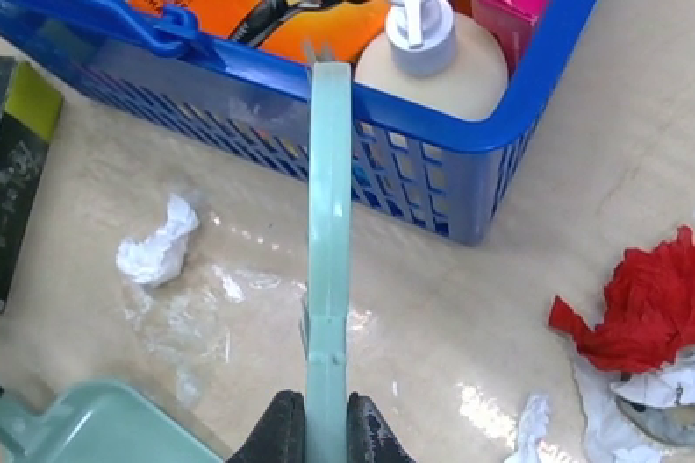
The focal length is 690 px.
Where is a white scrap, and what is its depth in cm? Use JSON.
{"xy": [151, 262], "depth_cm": 46.1}
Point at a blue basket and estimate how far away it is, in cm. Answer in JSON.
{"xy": [436, 170], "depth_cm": 31.3}
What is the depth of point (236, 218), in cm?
47.9
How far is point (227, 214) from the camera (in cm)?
48.2
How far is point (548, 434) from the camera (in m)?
0.401
